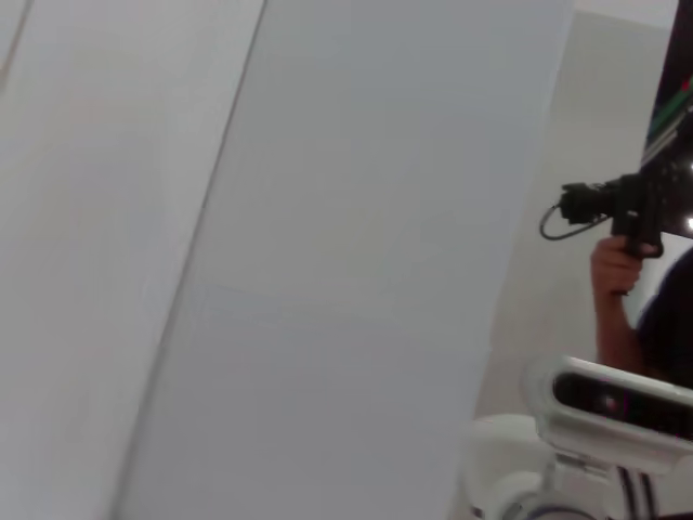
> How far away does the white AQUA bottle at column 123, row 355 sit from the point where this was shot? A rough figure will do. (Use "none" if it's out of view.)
none
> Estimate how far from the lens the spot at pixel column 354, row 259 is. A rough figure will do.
About 80 centimeters
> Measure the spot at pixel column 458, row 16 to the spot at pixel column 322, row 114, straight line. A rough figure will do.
About 20 centimeters
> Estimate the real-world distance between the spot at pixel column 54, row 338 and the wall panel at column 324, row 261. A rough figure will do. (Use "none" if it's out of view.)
About 32 centimeters
